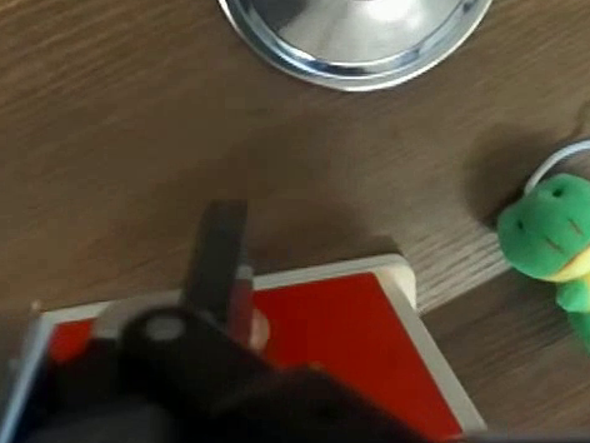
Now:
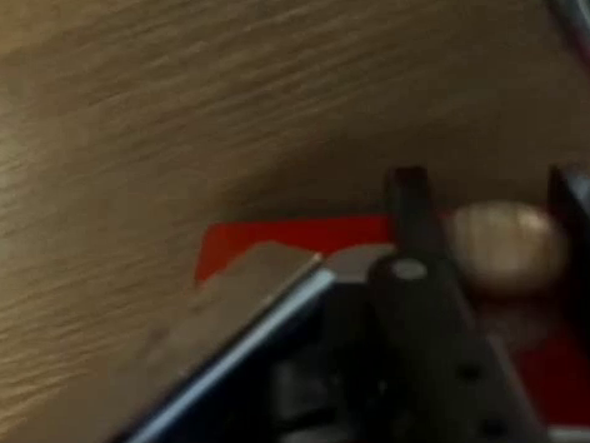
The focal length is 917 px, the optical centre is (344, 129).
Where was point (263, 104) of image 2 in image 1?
[39, 104]
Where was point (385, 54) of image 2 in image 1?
[121, 61]
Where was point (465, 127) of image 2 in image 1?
[184, 105]
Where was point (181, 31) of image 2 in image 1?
out of view
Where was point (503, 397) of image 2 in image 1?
on the gripper
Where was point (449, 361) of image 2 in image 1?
on the gripper
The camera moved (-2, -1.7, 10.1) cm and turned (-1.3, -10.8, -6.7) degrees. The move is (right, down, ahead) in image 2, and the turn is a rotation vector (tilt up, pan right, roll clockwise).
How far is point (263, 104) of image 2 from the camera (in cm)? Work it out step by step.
Same point in image 1: (39, 104)
Lens distortion: small
Corrected for the turn = (39, 104) rotated by (1.3, 10.8, 6.7) degrees = (227, 61)
Parallax in y = 61 − 104 = -43 px
Pixels from centre = 61 − 129 = -68 px
Depth = (focal length × move down − pixels from centre × move ahead) / parallax = (917 × (-1.7) − (-68) × 10.1) / (-43) = (-1558.9 − (-686.8)) / (-43) = -872.1 / (-43) = 20.3 cm
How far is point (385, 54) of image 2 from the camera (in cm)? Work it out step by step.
Same point in image 1: (121, 61)
Lens distortion: small
Corrected for the turn = (121, 61) rotated by (1.3, 10.8, 6.7) degrees = (308, 27)
Parallax in x = 308 − 385 = -77 px
Pixels from centre = 308 − 344 = -36 px
Depth = (focal length × move right − pixels from centre × move ahead) / parallax = (917 × (-2) − (-36) × 10.1) / (-77) = (-1834 − (-363.6)) / (-77) = -1470.4 / (-77) = 19.1 cm
